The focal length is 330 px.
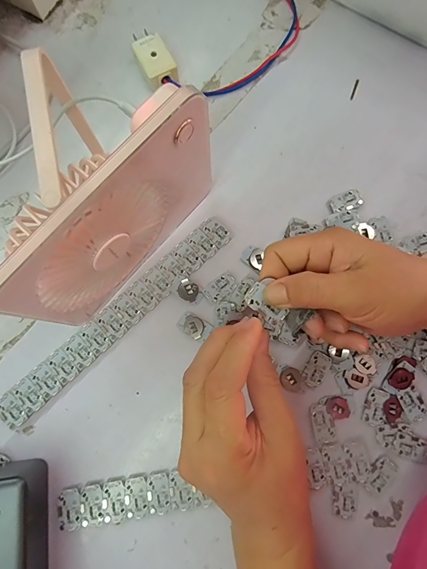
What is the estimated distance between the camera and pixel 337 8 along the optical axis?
358 mm

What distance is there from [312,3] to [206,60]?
0.133 meters

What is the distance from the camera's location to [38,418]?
0.285 meters

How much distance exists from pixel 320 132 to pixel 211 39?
15.8 centimetres

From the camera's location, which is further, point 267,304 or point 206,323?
point 206,323

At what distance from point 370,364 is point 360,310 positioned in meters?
0.111

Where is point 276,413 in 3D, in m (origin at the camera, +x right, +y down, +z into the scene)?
(0.038, 0.078, 0.201)

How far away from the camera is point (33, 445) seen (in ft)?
0.926

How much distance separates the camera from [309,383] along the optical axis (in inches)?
11.24

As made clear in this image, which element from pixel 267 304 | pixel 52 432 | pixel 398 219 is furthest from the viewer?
pixel 398 219

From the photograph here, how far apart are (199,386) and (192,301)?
0.118 m

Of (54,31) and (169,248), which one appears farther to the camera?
(54,31)

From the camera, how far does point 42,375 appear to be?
0.946 ft

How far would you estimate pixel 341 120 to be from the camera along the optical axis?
0.337 meters

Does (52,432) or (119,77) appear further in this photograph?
(119,77)

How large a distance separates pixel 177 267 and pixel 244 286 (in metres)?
0.064

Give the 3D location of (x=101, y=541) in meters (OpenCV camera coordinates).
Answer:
(-0.089, 0.206, 0.266)

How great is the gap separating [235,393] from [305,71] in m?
0.339

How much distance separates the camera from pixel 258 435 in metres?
0.193

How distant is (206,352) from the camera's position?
0.202 m

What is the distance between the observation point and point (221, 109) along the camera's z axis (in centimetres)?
34.3

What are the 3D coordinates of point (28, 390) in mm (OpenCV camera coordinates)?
(-158, 91, 285)

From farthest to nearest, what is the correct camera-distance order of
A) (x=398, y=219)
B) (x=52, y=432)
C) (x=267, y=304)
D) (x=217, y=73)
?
(x=217, y=73), (x=398, y=219), (x=52, y=432), (x=267, y=304)
